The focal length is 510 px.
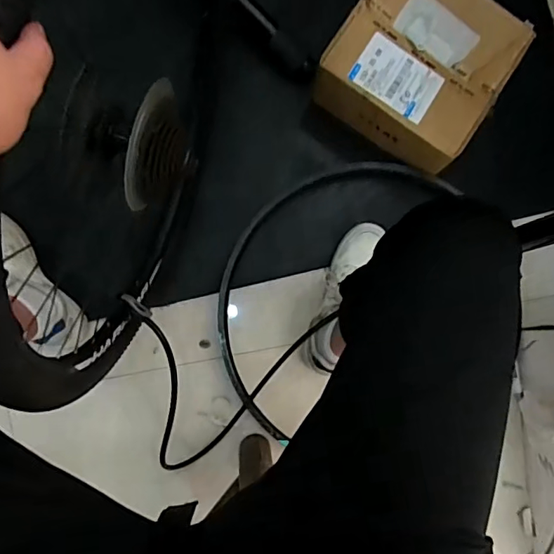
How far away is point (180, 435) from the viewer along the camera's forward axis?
0.893 metres

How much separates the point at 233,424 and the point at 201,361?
13.0 centimetres

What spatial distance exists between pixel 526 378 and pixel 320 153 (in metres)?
0.577

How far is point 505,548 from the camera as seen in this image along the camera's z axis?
0.949 meters

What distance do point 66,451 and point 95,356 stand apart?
290mm

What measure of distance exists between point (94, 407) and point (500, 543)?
2.726 ft

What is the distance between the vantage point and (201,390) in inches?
36.62

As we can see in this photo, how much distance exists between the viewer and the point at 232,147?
0.964m

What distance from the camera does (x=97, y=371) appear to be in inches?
26.83

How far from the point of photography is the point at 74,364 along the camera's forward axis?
24.55 inches

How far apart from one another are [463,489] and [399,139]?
0.652m

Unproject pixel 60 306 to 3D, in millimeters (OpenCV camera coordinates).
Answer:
(-360, 52, 866)

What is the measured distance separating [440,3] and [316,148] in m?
0.312

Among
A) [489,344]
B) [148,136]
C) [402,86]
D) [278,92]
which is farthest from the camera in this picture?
[278,92]

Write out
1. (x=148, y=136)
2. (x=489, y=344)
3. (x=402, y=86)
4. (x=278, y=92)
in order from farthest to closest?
(x=278, y=92), (x=402, y=86), (x=148, y=136), (x=489, y=344)

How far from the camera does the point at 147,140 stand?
1.926 ft

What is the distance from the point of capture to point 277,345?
89.4 centimetres

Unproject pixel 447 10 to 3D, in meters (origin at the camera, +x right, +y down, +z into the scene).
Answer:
(0.284, -0.440, 0.878)

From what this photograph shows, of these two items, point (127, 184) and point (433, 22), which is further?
point (433, 22)

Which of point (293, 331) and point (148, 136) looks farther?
point (293, 331)

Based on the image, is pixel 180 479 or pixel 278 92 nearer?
pixel 180 479

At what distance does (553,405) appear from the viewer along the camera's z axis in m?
0.821

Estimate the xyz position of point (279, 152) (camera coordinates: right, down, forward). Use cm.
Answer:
(0.5, -23.5, 99.8)
